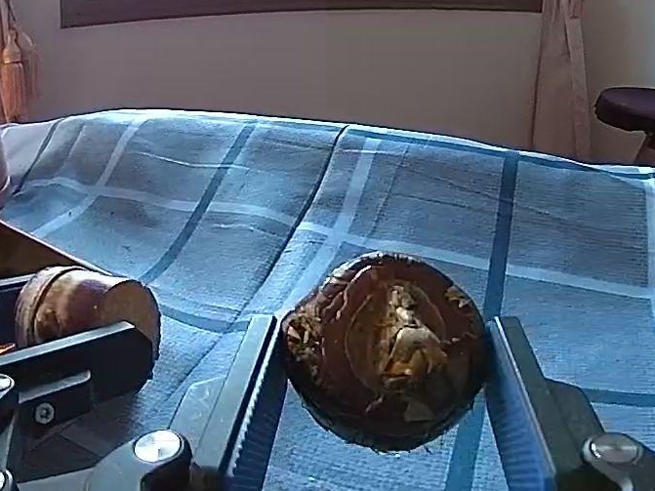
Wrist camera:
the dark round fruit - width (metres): 0.037
